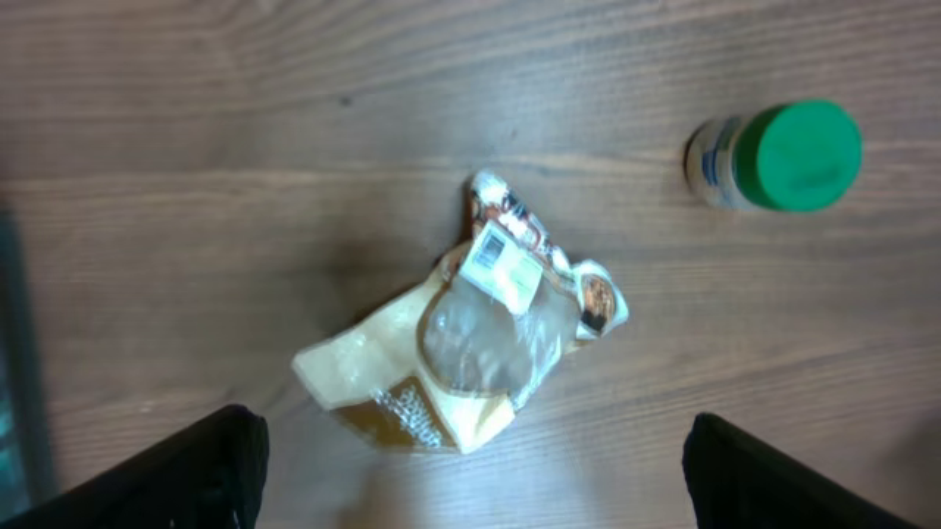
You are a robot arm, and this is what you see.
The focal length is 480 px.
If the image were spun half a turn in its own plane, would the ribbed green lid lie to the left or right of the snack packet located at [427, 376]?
left
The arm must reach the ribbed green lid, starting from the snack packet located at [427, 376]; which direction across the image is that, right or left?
right
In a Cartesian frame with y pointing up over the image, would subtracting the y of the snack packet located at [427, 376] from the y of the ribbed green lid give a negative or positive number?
positive
